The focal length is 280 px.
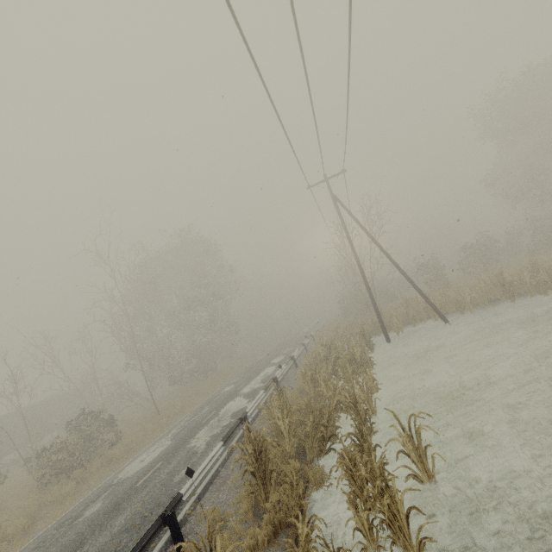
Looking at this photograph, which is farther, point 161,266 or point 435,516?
point 161,266

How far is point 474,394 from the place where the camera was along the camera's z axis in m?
9.18

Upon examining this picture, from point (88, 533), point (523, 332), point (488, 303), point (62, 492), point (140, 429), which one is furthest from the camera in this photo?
point (140, 429)

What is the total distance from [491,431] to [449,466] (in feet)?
5.36

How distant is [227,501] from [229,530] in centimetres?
133

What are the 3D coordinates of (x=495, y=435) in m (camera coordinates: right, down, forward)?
(5.65, 4.10, 7.11)

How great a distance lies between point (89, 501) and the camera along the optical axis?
11.4 meters

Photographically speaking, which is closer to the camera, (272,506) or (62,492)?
(272,506)

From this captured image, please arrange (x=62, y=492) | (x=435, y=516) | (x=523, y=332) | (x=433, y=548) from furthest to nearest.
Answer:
(x=62, y=492) > (x=523, y=332) > (x=435, y=516) > (x=433, y=548)

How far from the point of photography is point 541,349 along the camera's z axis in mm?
10156

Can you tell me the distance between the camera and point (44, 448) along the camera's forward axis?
15.7m

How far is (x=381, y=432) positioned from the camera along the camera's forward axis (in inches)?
364

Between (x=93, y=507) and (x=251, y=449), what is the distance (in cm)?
840

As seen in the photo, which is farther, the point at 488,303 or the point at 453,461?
the point at 488,303

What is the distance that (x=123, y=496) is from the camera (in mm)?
10359

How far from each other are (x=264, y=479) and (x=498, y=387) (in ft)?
26.3

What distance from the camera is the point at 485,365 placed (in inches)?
424

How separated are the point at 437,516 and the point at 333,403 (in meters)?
5.29

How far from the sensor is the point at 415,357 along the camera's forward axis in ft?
47.5
